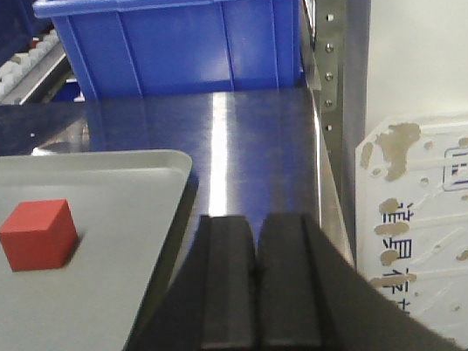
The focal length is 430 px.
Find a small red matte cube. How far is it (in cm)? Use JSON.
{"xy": [37, 235], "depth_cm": 29.5}
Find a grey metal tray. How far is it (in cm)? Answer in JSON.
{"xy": [79, 306], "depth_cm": 28.1}
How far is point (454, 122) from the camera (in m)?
0.85
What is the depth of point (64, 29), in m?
0.58
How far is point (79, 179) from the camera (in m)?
0.41
